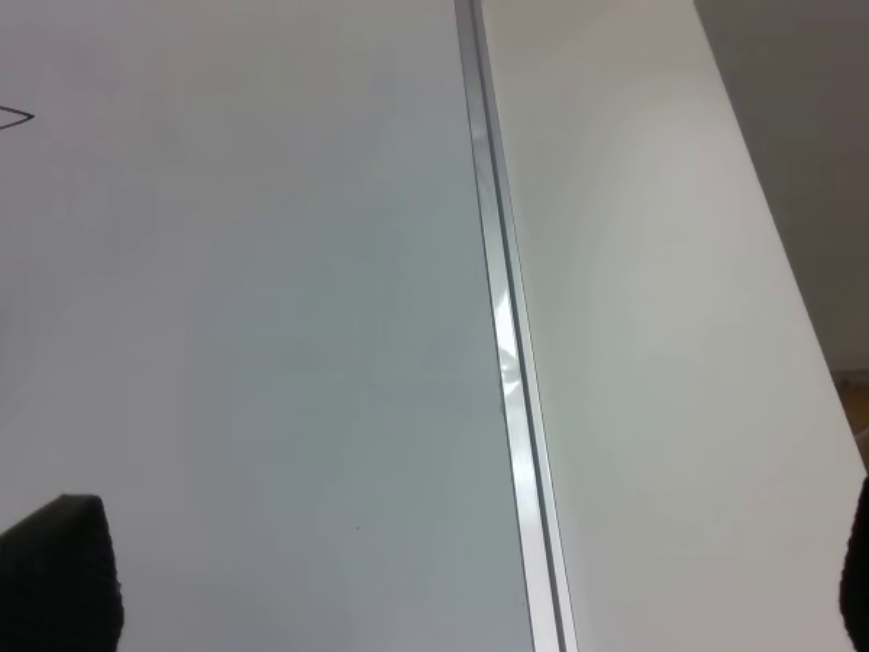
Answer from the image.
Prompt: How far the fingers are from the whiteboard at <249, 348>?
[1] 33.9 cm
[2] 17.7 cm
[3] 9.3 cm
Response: 1

